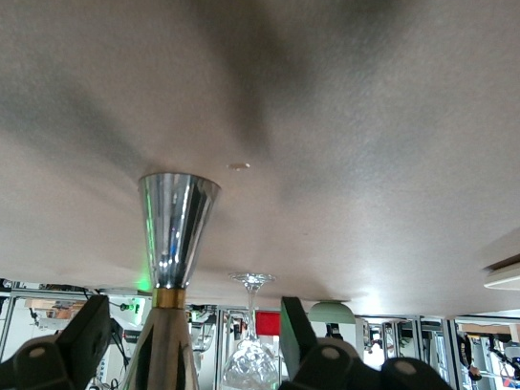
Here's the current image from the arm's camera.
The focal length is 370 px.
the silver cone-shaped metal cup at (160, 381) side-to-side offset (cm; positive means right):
-1.2
